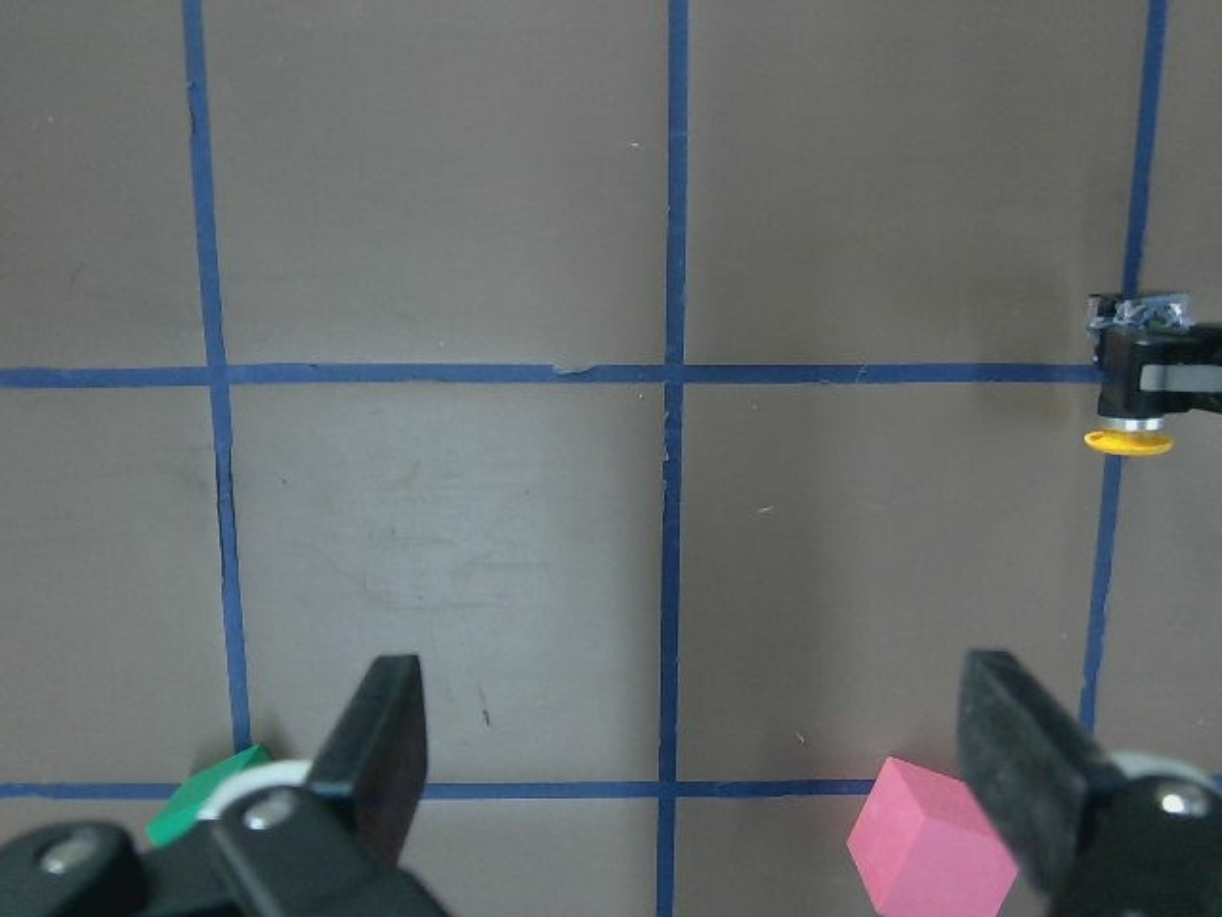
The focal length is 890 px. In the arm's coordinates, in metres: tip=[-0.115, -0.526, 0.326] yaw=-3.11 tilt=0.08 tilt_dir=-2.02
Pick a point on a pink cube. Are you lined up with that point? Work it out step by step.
Pink cube: at (930, 858)
Going straight down, the gripper lands at: (639, 447)
Gap right in the picture: about 0.142 m
Gap up in the picture: about -0.204 m
Picture right, in the arm's axes = (cos(yaw), sin(yaw)) = (cos(-3.11), sin(-3.11)) = (-1.000, -0.032)
Picture up, in the arm's axes = (-sin(yaw), cos(yaw)) = (0.032, -1.000)
Move = gap right * picture right + gap up * picture up = 0.142 * (-1.000, -0.032) + (-0.204) * (0.032, -1.000) = (-0.149, 0.199) m
Target = tip + move = (-0.115, -0.526) + (-0.149, 0.199) = (-0.264, -0.327) m
Distance to move = sqrt((-0.149)^2 + 0.199^2) = 0.249 m
Lined up (within 0.02 m)? 0.249 >= 0.02, so no
